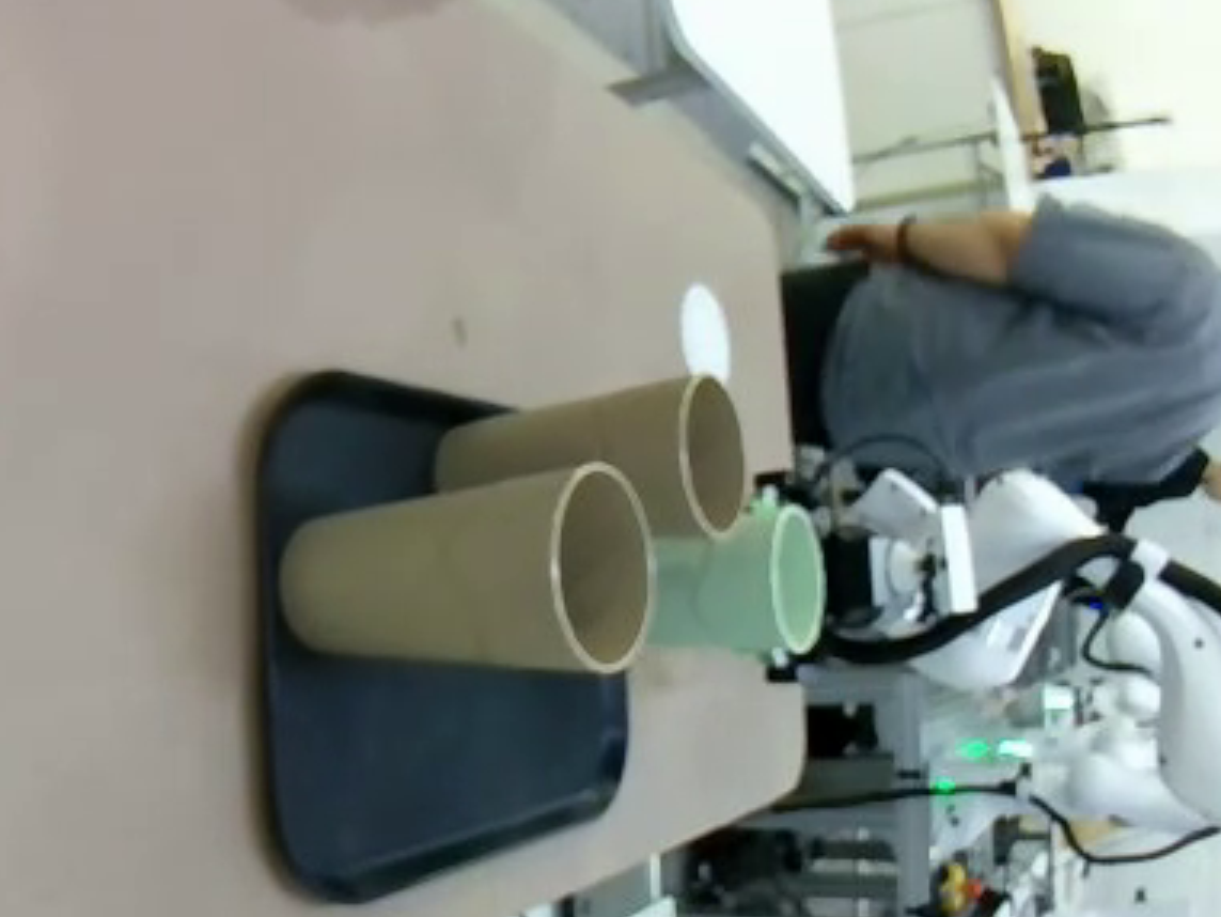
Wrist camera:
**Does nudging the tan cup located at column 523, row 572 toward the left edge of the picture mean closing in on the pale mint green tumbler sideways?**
No.

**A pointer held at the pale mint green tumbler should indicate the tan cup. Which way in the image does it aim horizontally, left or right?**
Left.

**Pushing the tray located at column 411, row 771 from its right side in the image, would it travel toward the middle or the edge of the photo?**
The edge.

